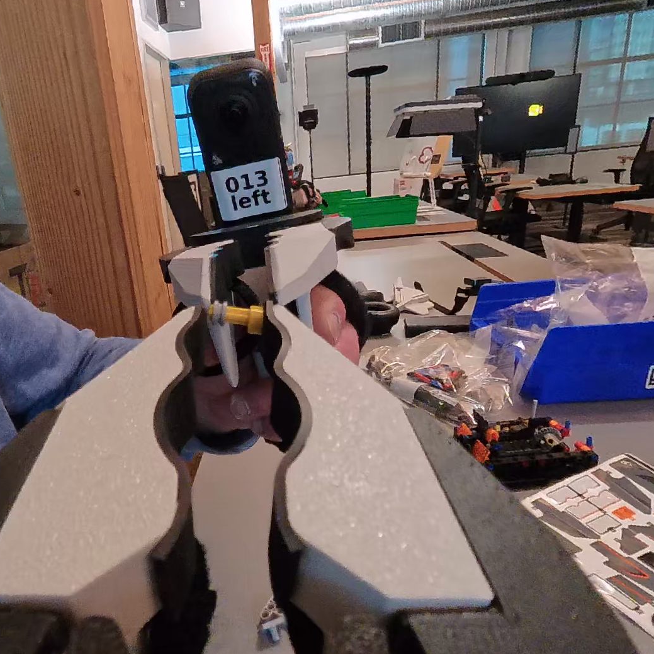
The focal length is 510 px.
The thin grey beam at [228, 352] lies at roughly nineteen centimetres from the camera.
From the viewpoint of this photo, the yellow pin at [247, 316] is fourteen centimetres away.
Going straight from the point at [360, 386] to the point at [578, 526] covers forty-three centimetres.
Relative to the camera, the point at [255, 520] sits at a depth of forty-five centimetres.
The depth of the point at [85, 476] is seven centimetres.
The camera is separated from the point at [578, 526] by forty-five centimetres.
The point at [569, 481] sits fifty centimetres from the camera.
